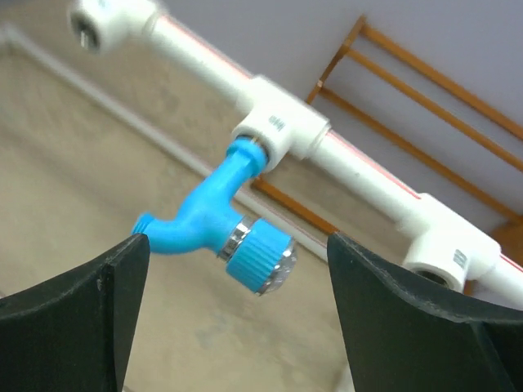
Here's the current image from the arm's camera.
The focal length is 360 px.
Quick one, camera's view: which side of the white tee fitting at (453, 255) is farther from the gripper, right or left?
1) left
2) right
2) right
Starting above the blue faucet, does the gripper need to move left in the image to reach the white tee fitting?
1) no
2) yes
1) no
